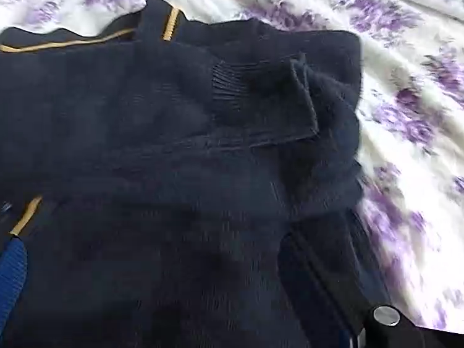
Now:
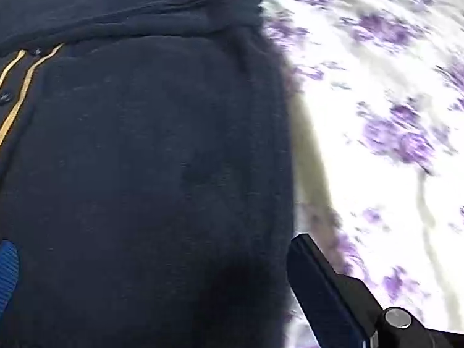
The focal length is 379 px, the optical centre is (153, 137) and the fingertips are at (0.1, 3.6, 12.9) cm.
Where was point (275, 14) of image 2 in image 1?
[375, 173]
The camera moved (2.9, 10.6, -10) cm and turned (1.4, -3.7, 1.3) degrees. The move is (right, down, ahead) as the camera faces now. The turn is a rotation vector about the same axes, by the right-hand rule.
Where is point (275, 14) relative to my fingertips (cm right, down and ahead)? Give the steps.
In image 1: (375, 173)
Lens distortion: too large to triangulate
Estimated depth ≈ 25.0 cm
Right of the camera ≈ 8.7 cm
Down from the camera ≈ -8.8 cm
Offset = (right, down, depth) - fingertips = (8.7, -8.8, 25.0) - (0.1, 3.6, 12.9) = (8.6, -12.4, 12.1) cm
Between the fingers? no
